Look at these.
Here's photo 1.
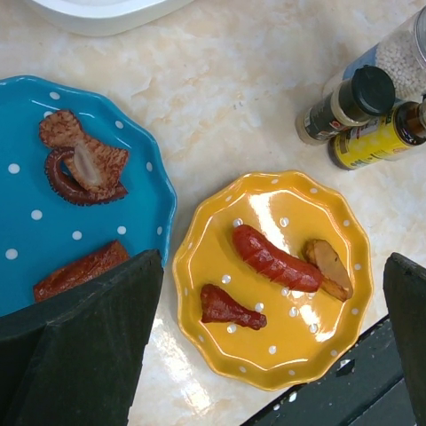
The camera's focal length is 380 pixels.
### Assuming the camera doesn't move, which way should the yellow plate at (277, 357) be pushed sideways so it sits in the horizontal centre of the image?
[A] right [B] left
[B] left

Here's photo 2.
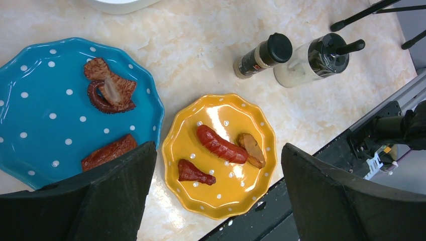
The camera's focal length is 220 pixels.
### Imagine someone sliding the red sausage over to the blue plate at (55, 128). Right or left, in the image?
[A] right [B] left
[B] left

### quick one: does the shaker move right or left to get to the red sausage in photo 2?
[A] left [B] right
[A] left

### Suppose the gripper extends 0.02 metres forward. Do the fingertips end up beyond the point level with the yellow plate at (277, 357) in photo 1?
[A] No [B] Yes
[A] No

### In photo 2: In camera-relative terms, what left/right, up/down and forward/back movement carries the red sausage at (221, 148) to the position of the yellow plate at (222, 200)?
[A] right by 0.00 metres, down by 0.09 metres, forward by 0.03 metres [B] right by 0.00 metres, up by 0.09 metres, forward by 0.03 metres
[A] right by 0.00 metres, down by 0.09 metres, forward by 0.03 metres

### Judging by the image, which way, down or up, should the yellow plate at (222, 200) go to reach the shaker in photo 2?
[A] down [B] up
[B] up

